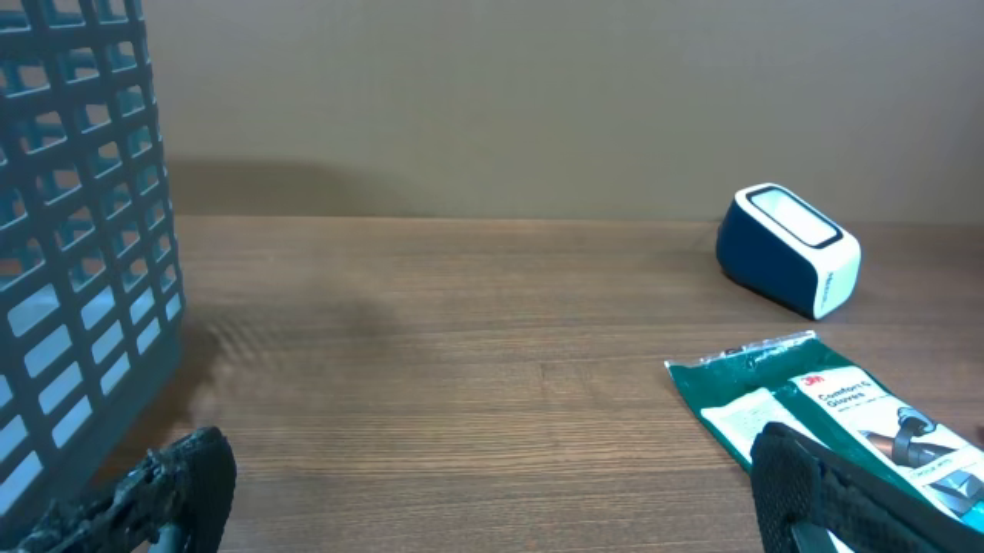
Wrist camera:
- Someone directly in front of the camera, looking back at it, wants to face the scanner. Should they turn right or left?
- Left.
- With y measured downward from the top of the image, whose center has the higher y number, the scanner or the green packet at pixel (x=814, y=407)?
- The green packet.
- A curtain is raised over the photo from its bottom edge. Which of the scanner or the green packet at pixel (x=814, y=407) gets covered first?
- The green packet.
